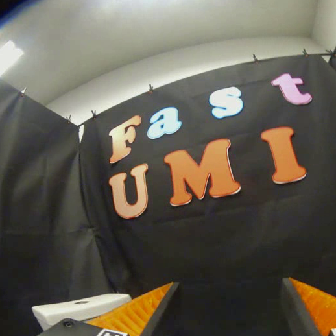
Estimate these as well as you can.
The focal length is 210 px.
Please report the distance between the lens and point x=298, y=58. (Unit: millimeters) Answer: Point x=298, y=58 is at a depth of 1145 mm.
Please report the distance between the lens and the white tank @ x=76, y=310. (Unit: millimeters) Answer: The white tank @ x=76, y=310 is at a depth of 439 mm.
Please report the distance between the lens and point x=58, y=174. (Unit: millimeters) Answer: Point x=58, y=174 is at a depth of 1550 mm.
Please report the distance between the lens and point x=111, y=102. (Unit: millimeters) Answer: Point x=111, y=102 is at a depth of 1969 mm.
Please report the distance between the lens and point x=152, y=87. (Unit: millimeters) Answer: Point x=152, y=87 is at a depth of 1750 mm.
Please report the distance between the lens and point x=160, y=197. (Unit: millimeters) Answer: Point x=160, y=197 is at a depth of 1295 mm.
